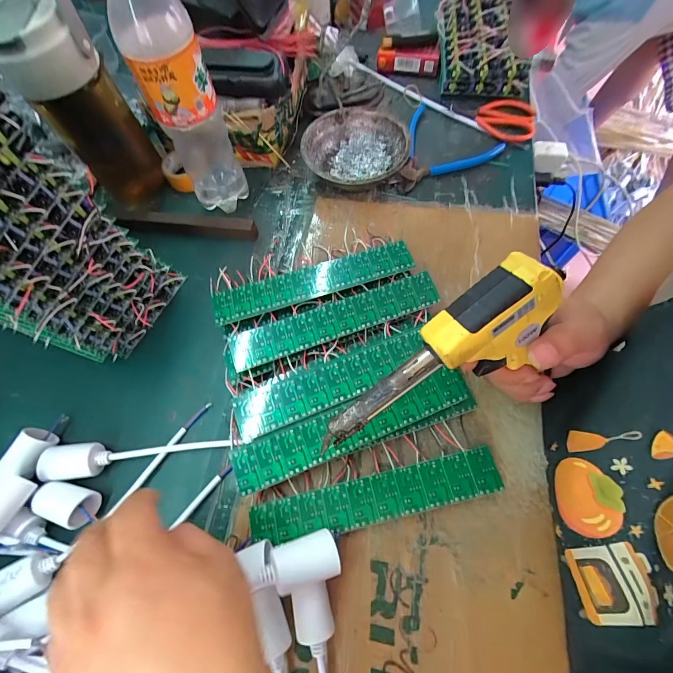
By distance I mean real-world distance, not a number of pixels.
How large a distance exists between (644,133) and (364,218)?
74.24 inches

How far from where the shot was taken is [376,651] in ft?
0.848

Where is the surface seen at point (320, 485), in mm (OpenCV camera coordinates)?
(-14, 129, 305)

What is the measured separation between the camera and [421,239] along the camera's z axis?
1.340 feet

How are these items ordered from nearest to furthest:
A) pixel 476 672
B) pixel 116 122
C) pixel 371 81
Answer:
pixel 476 672 → pixel 116 122 → pixel 371 81

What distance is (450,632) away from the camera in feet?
0.854

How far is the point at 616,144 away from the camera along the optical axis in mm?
1508

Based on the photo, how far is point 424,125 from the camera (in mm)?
482

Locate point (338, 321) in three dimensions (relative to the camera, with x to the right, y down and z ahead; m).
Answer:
(0.002, -0.014, 0.336)

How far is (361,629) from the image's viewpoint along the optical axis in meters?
0.264

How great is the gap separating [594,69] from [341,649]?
1.244 meters

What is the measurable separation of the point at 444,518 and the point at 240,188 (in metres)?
0.421

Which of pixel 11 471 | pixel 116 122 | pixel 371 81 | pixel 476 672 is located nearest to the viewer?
pixel 476 672

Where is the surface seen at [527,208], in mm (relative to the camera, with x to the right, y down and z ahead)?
(225, -151, 417)

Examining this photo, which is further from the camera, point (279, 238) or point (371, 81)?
point (371, 81)

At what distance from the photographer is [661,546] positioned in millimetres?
206

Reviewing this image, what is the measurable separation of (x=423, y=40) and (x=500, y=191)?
11.60 inches

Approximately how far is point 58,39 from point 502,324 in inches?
16.83

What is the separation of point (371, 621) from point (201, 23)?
0.671 meters

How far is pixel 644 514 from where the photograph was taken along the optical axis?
225mm

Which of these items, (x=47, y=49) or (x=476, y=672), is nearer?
(x=476, y=672)

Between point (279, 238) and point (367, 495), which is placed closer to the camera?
point (367, 495)

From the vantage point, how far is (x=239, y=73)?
1.308ft
